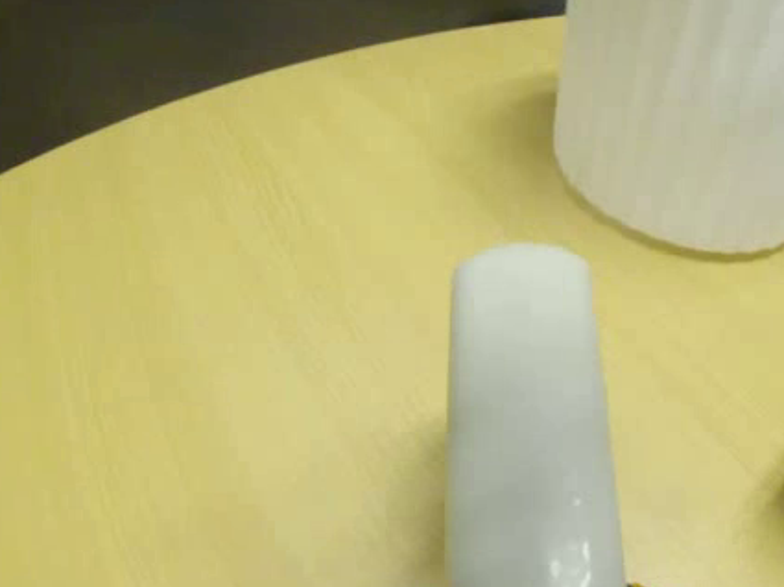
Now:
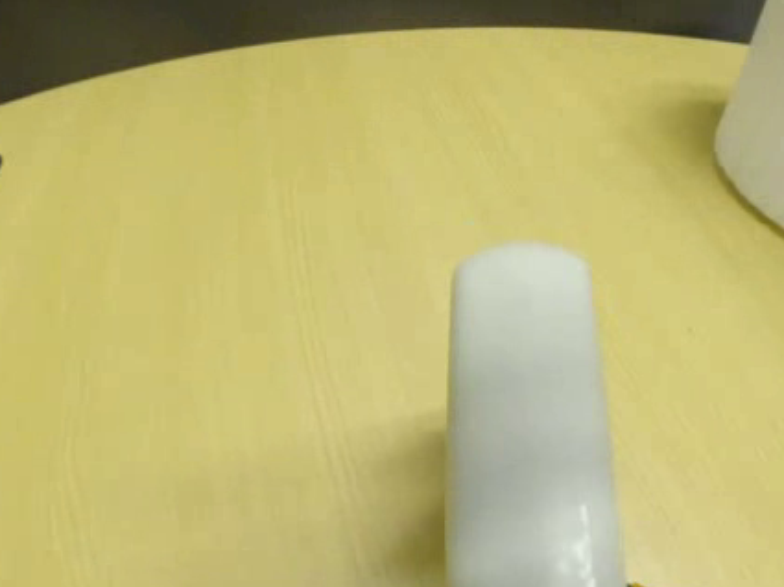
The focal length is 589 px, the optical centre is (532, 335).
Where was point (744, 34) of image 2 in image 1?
[558, 3]
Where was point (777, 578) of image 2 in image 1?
out of view
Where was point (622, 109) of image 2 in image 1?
[440, 131]
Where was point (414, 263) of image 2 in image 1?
[203, 406]
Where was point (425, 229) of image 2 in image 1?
[210, 357]
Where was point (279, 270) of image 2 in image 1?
[74, 445]
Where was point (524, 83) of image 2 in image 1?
[318, 128]
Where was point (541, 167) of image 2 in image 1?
[338, 234]
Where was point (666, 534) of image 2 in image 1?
out of view
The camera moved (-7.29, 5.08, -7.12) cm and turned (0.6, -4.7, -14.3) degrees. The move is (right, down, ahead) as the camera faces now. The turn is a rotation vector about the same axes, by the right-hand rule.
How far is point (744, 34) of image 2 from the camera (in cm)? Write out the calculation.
In image 1: (558, 3)
Lens distortion: too large to triangulate
Estimated depth ~ 61.2 cm
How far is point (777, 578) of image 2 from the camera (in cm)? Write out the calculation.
In image 1: out of view, so can't triangulate
Estimated depth ~ 24.3 cm
